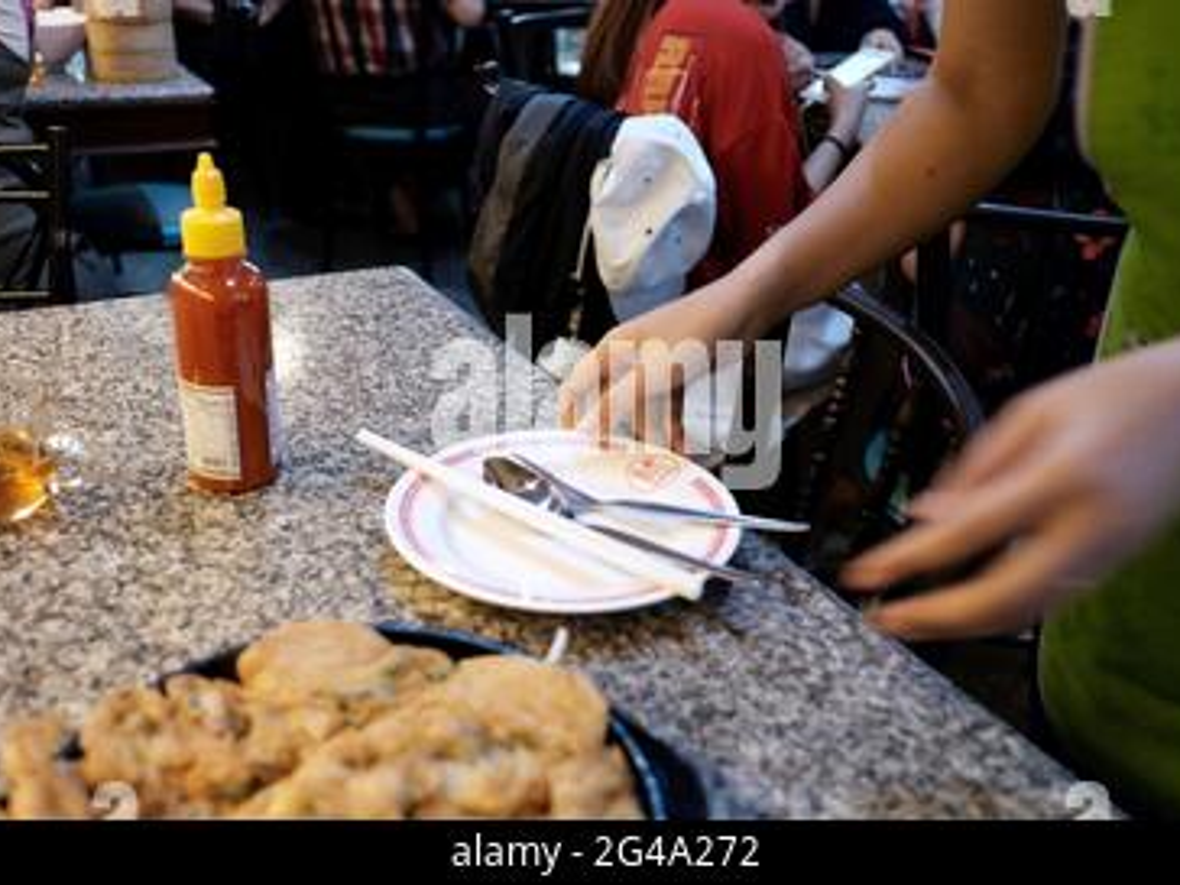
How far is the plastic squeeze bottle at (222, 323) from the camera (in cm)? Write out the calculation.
Edge pixels: (207, 152), (235, 494)
Actual span across the line of sight ≈ 23.1 cm
Apparent span = √((235 − 207)² + (494 − 152)²) = 343 px
Focal length ≈ 1270 px
Depth = focal length × actual span / apparent span = 1270 × 23.1 / 343 = 85.5 cm
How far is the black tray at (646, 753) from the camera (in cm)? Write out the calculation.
Edge pixels: (66, 744), (708, 809)
Actual span across the line of sight ≈ 32.2 cm
Apparent span = √((708 − 66)² + (809 − 744)²) = 645 px
Depth = focal length × actual span / apparent span = 1270 × 32.2 / 645 = 63.4 cm
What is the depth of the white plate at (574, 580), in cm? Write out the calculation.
Edge pixels: (384, 530), (742, 532)
Actual span across the line of sight ≈ 23.8 cm
Apparent span = √((742 − 384)² + (532 − 530)²) = 358 px
Depth = focal length × actual span / apparent span = 1270 × 23.8 / 358 = 84.4 cm
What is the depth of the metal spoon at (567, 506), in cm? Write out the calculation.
Edge pixels: (484, 462), (745, 578)
Actual span across the line of sight ≈ 19.8 cm
Apparent span = √((745 − 484)² + (578 − 462)²) = 286 px
Depth = focal length × actual span / apparent span = 1270 × 19.8 / 286 = 87.9 cm
